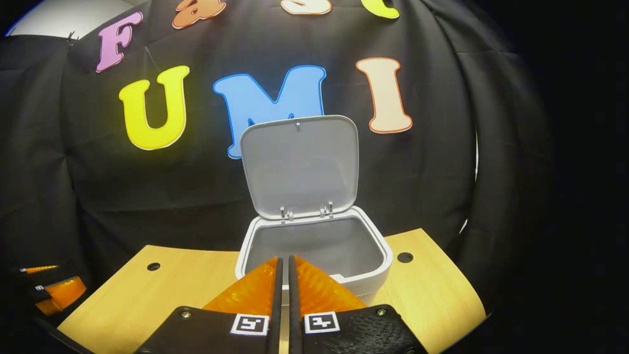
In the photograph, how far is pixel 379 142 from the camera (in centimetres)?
66.1

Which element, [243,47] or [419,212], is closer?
[243,47]

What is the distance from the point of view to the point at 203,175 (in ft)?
1.96

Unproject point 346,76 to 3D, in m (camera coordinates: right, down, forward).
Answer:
(0.113, -0.366, 0.578)

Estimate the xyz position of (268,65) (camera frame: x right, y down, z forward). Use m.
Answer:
(-0.131, -0.393, 0.529)

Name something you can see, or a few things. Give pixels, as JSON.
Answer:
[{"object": "bin", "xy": [379, 260]}]

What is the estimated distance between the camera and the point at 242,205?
0.66 metres

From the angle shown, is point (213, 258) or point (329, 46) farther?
point (213, 258)

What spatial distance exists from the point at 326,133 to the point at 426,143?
530 millimetres

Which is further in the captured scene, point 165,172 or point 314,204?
point 165,172

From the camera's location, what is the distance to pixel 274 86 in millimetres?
554

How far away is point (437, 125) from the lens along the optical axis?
65.1 centimetres

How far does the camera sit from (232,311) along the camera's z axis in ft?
0.24

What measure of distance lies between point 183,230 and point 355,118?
0.78 meters

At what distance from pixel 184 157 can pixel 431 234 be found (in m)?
1.04

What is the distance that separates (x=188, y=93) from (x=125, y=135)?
30.2 cm

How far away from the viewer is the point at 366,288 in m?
0.21

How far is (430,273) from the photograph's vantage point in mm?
476
